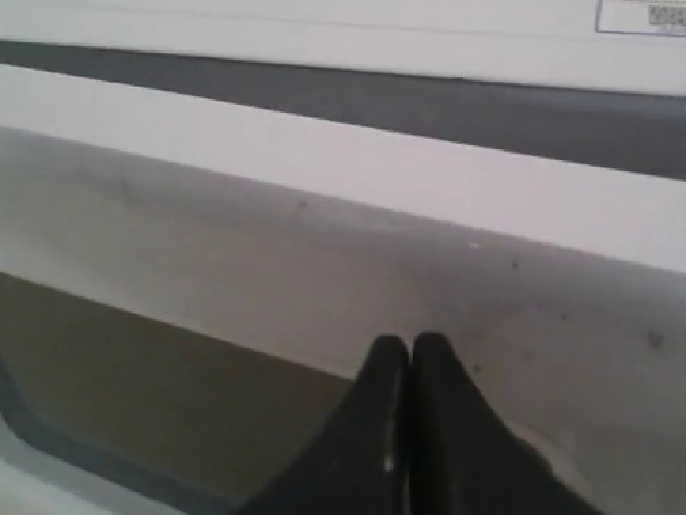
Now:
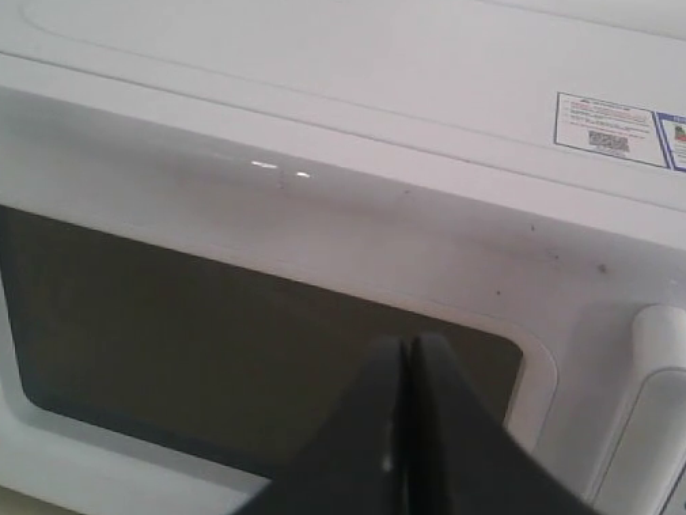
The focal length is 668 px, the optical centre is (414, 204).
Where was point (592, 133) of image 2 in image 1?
[655, 9]
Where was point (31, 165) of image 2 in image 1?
out of view
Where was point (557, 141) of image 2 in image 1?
[601, 29]
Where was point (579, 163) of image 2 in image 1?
[633, 55]
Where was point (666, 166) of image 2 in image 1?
out of view
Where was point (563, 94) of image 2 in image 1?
out of view
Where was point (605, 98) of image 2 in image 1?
out of view
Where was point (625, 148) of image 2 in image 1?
out of view
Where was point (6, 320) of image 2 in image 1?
out of view
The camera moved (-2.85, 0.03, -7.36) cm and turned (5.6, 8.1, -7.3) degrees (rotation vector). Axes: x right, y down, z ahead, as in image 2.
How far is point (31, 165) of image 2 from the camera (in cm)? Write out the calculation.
Match in image 1: out of view, so can't triangulate
Depth by eye ~ 25.8 cm
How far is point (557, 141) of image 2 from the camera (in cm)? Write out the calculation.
Match in image 1: (601, 29)
Lens distortion: small
With the camera's turn undone = (601, 29) rotated by (-5.6, -8.1, 7.3) degrees = (516, 119)
Disparity in x = 516 - 557 = -41 px
Pixels from centre = 516 - 414 = 102 px
Depth = (focal length * move right - pixels from centre * move ahead) / disparity = (668 * (-2.85) - 102 * (-7.36)) / (-41) = (-1903.8 - (-750.72)) / (-41) = -1153.08 / (-41) = 28.1 cm
